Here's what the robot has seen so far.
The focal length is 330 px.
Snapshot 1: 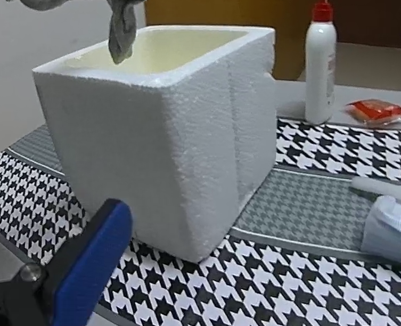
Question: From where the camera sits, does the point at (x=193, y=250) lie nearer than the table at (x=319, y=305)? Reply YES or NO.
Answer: NO

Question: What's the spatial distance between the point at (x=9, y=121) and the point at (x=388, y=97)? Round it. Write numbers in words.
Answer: One hundred twenty-seven centimetres

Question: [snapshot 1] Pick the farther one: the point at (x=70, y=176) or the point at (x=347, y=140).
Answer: The point at (x=347, y=140)

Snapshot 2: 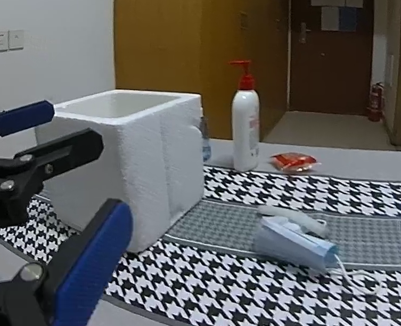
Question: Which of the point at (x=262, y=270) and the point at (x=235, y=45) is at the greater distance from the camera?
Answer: The point at (x=235, y=45)

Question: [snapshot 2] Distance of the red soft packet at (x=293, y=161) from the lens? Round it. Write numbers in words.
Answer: Fifty-seven centimetres

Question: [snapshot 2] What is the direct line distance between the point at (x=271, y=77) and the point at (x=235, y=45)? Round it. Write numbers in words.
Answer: One hundred thirteen centimetres

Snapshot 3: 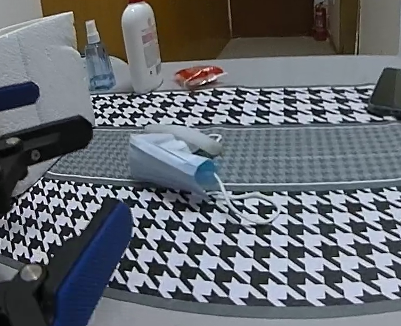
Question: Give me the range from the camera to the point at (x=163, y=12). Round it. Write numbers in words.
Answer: One hundred eighty-nine centimetres

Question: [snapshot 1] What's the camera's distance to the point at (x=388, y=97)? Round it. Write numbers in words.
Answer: Forty-nine centimetres

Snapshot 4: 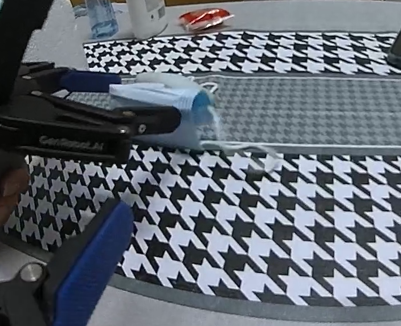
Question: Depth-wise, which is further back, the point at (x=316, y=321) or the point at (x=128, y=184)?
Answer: The point at (x=128, y=184)

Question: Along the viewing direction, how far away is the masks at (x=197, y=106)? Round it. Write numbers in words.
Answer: Twenty-three centimetres

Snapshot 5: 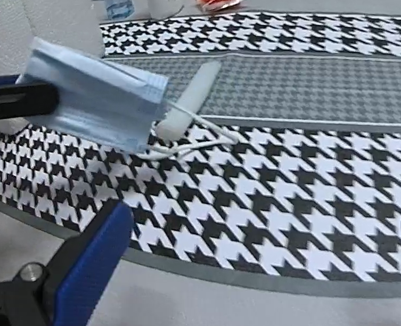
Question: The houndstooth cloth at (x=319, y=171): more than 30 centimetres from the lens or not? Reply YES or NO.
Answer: NO

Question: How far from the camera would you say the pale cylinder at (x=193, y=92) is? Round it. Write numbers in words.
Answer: Twenty-eight centimetres

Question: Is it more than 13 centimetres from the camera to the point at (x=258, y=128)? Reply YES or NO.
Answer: YES

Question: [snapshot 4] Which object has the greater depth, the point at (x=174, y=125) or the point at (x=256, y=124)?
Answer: The point at (x=256, y=124)

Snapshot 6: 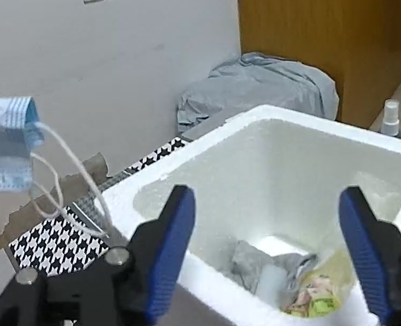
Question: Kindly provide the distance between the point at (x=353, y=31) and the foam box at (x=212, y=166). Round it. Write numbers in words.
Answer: One hundred forty centimetres

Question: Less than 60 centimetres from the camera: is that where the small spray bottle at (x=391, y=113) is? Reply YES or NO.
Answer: YES

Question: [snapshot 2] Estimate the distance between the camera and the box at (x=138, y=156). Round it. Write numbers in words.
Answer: Thirty-five centimetres

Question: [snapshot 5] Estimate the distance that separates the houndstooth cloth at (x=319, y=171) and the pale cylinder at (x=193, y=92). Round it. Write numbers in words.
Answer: Thirteen centimetres

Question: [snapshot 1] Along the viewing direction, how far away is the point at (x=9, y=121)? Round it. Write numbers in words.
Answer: One hundred fourteen centimetres

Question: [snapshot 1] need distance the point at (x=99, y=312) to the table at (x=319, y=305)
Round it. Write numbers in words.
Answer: Seventeen centimetres

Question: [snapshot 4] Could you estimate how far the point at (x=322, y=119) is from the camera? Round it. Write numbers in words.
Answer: Twenty-six centimetres

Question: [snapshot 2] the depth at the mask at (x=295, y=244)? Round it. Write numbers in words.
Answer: Thirty-three centimetres

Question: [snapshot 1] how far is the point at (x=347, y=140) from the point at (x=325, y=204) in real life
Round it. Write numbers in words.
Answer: Fourteen centimetres

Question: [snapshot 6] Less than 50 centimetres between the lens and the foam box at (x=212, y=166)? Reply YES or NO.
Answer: YES

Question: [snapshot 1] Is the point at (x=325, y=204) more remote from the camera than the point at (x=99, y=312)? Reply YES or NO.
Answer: YES

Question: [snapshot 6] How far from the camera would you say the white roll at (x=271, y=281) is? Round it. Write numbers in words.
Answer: Twenty-four centimetres

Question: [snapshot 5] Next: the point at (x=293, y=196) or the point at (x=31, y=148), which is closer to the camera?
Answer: The point at (x=293, y=196)

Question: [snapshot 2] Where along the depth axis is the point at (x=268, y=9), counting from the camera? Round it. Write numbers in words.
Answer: Two hundred seventy-one centimetres

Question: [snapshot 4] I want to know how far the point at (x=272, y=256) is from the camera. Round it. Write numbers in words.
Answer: Eighteen centimetres

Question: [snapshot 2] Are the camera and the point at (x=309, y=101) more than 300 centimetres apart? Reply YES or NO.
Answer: YES

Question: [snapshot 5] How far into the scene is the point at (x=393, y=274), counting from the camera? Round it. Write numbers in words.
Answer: Fourteen centimetres

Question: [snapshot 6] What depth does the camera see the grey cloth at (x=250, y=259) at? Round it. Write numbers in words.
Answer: Twenty-seven centimetres

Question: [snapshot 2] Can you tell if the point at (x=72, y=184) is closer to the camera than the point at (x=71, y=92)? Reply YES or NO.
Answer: YES

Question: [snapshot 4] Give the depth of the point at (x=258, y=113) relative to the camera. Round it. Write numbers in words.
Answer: Twenty-eight centimetres

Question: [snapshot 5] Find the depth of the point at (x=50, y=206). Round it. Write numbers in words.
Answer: Twenty-three centimetres

